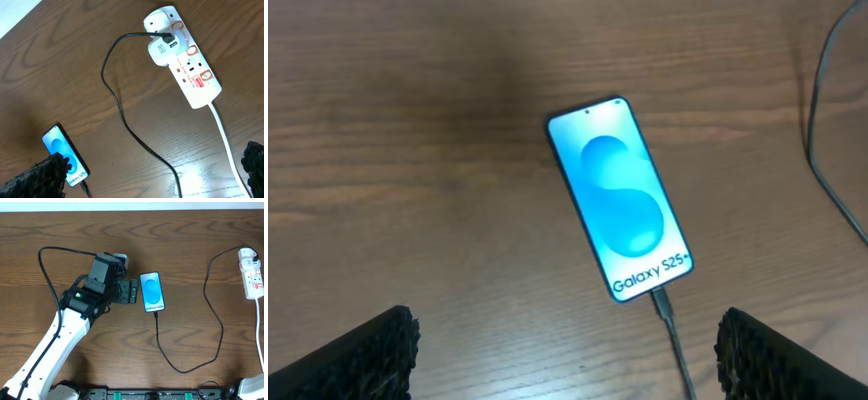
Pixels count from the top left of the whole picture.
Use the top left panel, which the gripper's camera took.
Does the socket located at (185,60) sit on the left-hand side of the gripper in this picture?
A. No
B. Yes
A
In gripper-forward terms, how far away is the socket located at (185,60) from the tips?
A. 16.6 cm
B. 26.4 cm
B
